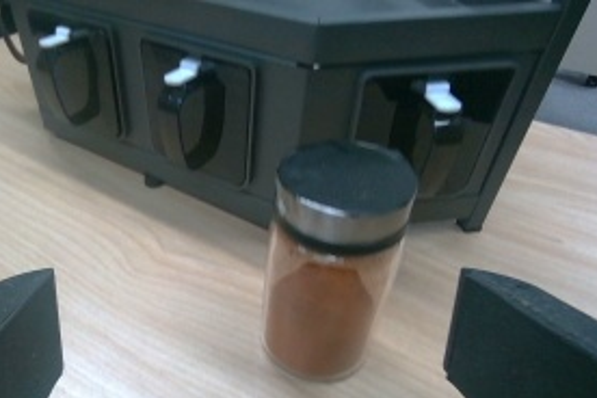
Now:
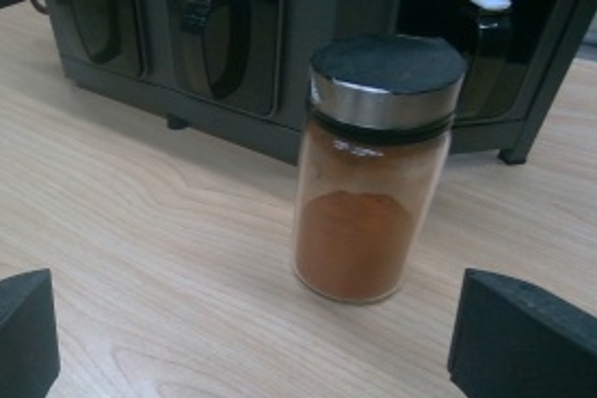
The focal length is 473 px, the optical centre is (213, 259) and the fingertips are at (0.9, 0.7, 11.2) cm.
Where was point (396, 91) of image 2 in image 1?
[353, 213]
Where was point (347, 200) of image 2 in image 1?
[311, 293]
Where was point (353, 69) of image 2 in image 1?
[316, 185]
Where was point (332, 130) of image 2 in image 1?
[295, 238]
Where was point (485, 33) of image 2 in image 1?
[439, 129]
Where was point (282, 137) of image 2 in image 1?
[254, 205]
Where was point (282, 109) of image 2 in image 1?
[254, 179]
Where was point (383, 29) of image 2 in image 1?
[346, 134]
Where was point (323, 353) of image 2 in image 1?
out of view
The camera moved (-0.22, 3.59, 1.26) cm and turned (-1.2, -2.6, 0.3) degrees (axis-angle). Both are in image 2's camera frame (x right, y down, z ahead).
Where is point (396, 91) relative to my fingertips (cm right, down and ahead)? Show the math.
Same point in image 1: (353, 213)
Lens distortion: small
With the camera's turn undone = (353, 213) rotated by (1.2, 2.6, -0.3) degrees = (377, 201)
Disparity in y = 201 - 91 = 110 px
Pixels from centre = 201 - 259 = -58 px
Depth = (focal length · move down - pixels from centre · move ahead) / disparity = (473 · 3.59 - (-58) · 1.26) / 110 = (1698.07 - (-73.08)) / 110 = 1771.15 / 110 = 16.1 cm
Right of the camera = (x - centre x) · depth / focal length = (396 - 213) · 16.1 / 473 = 6.2 cm
Down from the camera = (y - centre y) · depth / focal length = (91 - 259) · 16.1 / 473 = -5.7 cm
From the fingertips = (right, down, depth) - fingertips = (6.2, -5.7, 16.1) - (0.9, 0.7, 11.2) = (5.3, -6.4, 4.9) cm
Between the fingers? no
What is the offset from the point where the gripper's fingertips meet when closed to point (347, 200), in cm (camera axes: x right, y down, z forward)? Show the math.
Same point in image 1: (311, 293)
Lens distortion: small
With the camera's turn undone = (311, 293) rotated by (1.2, 2.6, -0.3) degrees = (334, 283)
Disparity in y = 283 - 200 = 83 px
Pixels from centre = 283 - 259 = 24 px
Depth = (focal length · move down - pixels from centre · move ahead) / disparity = (473 · 3.59 - 24 · 1.26) / 83 = (1698.07 - 30.24) / 83 = 1667.83 / 83 = 20.1 cm
Right of the camera = (x - centre x) · depth / focal length = (347 - 213) · 20.1 / 473 = 5.7 cm
Down from the camera = (y - centre y) · depth / focal length = (200 - 259) · 20.1 / 473 = -2.5 cm
From the fingertips = (right, down, depth) - fingertips = (5.7, -2.5, 20.1) - (0.9, 0.7, 11.2) = (4.8, -3.2, 8.9) cm
Between the fingers? no
